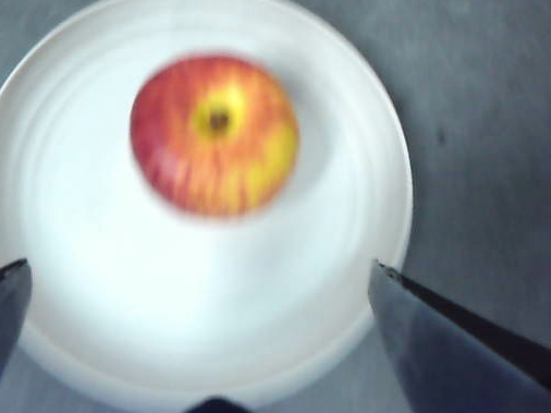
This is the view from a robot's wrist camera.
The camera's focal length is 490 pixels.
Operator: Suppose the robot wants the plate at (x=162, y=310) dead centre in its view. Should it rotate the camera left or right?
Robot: left
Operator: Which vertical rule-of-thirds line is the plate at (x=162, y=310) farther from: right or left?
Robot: right
